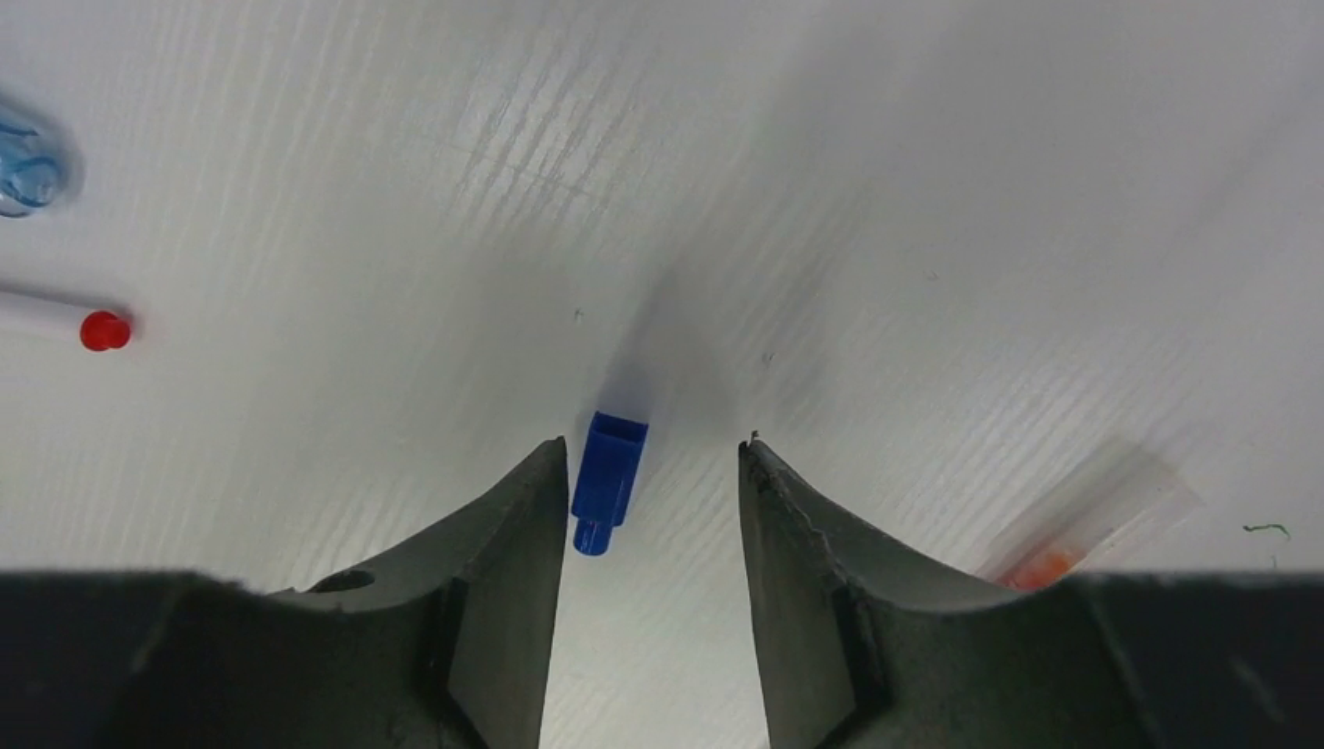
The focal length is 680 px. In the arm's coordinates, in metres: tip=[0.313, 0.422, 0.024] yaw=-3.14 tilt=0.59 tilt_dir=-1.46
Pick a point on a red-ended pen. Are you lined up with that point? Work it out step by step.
Red-ended pen: pixel (89, 326)
Spot straight below the gripper: (655, 434)
Gap right in the picture ≈ -0.132 m
Gap up in the picture ≈ 0.025 m
Picture right, in the arm's axes = (cos(yaw), sin(yaw)) = (cos(-3.14), sin(-3.14)) = (-1.000, -0.002)
Picture up, in the arm's axes = (-sin(yaw), cos(yaw)) = (0.002, -1.000)
Move = gap right × picture right + gap up × picture up = -0.132 × (-1.000, -0.002) + 0.025 × (0.002, -1.000) = (0.132, -0.025) m
Target = tip + move = (0.313, 0.422) + (0.132, -0.025) = (0.445, 0.397) m
Distance to move = √(0.132² + (-0.025)²) = 0.134 m
Lined up (within 0.02 m)? 0.134 ≥ 0.02, so no
